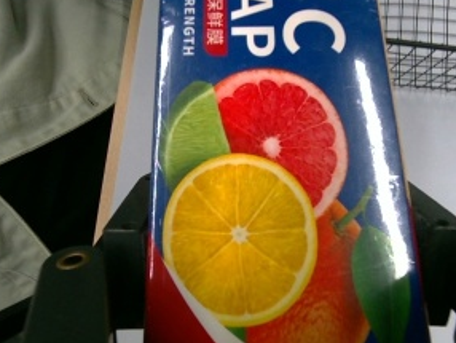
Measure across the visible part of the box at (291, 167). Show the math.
Real span ≈ 5.4 cm
Endpoints: (153, 167), (402, 167)
Span in pixels = 402 - 153 = 249 px
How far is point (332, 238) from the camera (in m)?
0.07
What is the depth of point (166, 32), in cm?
8.3
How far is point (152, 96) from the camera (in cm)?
29.1
